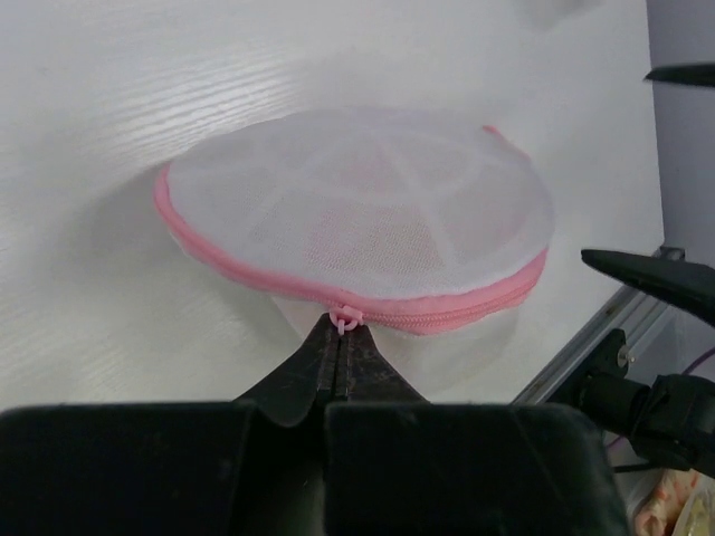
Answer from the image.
Need to know if the spot at (267, 85) is further from the camera than the spot at (570, 24). -> No
For this image, determine the depth of the spot at (634, 508). Tell me briefly. -> The spot at (634, 508) is at a depth of 61.5 cm.
Which has the lower depth value, the spot at (670, 247) or the spot at (117, 194)? Use a full sentence. -> Comparing how far the spot at (670, 247) and the spot at (117, 194) are from the camera, the nearer is the spot at (117, 194).
Need the farther of the spot at (45, 87) and the spot at (244, 99) from the camera. Use a full sentence. -> Of the spot at (45, 87) and the spot at (244, 99), the one farther from the camera is the spot at (244, 99).
From the spot at (570, 24), how far is the spot at (670, 247)? Reply in plain English. -> Straight-line distance, the spot at (570, 24) to the spot at (670, 247): 39.4 cm.
